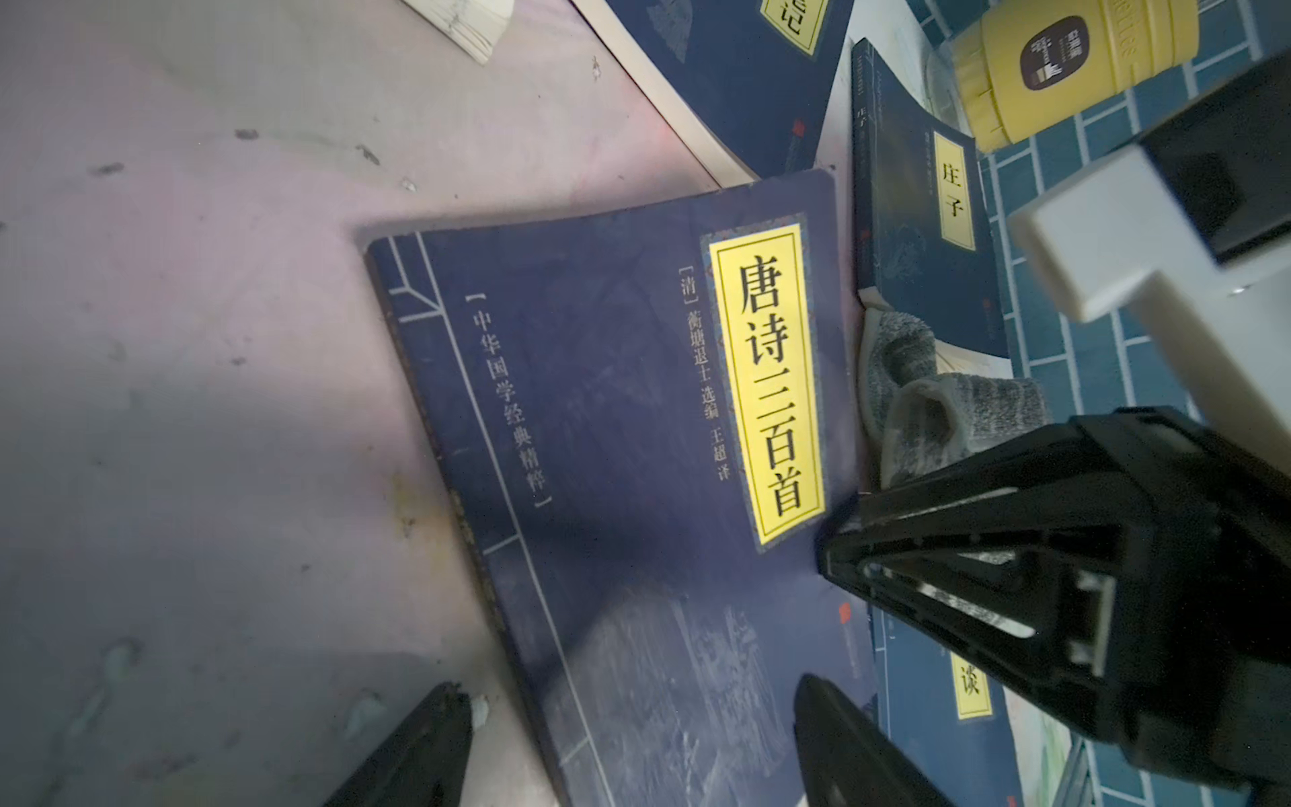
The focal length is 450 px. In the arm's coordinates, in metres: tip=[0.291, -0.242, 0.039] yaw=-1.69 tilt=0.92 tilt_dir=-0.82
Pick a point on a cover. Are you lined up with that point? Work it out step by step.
Cover: pixel (636, 734)
Spot straight below the gripper: (575, 664)
Error right in the picture ≈ 0.020 m
Error up in the picture ≈ -0.020 m
Picture right, in the arm's axes = (cos(yaw), sin(yaw)) = (cos(-1.69), sin(-1.69)) = (-0.119, -0.993)
Picture up, in the arm's axes = (-sin(yaw), cos(yaw)) = (0.993, -0.119)
Move = error right × picture right + error up × picture up = 0.020 × (-0.119, -0.993) + (-0.020) × (0.993, -0.119) = (-0.022, -0.017) m
Target = tip + move = (0.291, -0.242) + (-0.022, -0.017) = (0.269, -0.259) m
Distance to move = √((-0.022)² + (-0.017)²) = 0.028 m
Lined up (within 0.02 m)? 0.028 ≥ 0.02, so no
